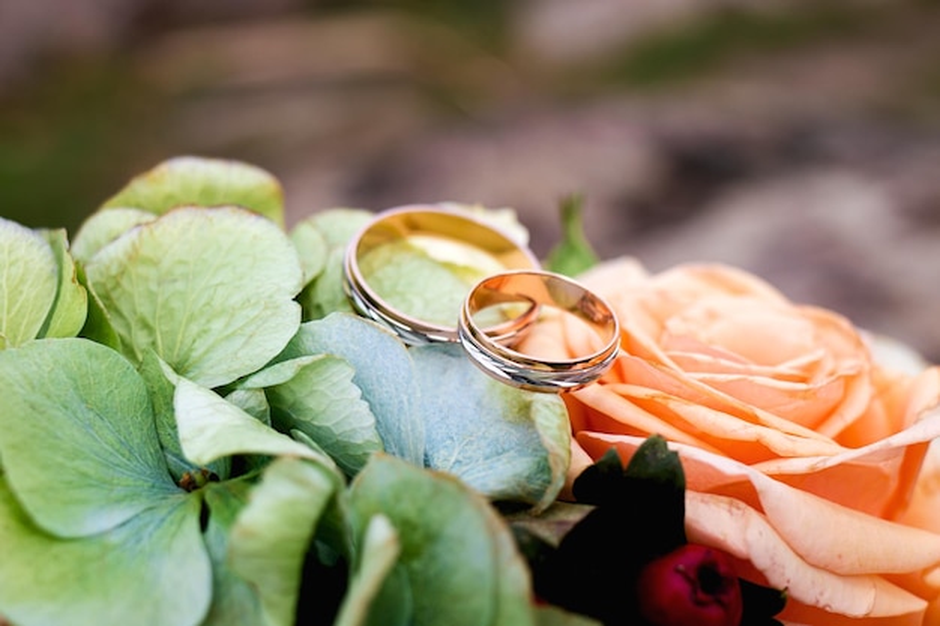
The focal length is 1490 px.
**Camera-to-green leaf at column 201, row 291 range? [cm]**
About 15.0 cm

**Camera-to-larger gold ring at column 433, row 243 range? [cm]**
About 17.5 cm

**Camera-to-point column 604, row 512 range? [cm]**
About 13.7 cm

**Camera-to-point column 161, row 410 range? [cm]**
About 14.2 cm

